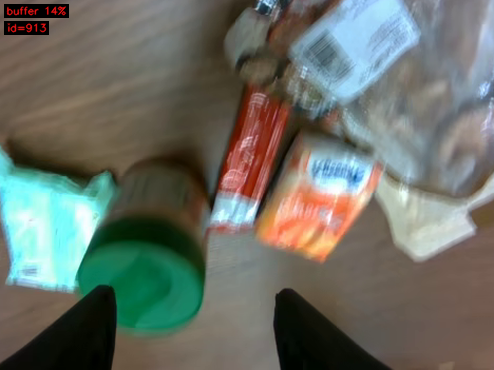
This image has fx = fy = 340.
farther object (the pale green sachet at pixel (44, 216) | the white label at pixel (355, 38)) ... The pale green sachet
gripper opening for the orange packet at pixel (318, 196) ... 55 mm
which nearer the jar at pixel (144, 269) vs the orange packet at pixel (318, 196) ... The jar
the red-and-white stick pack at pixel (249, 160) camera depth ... 213 mm
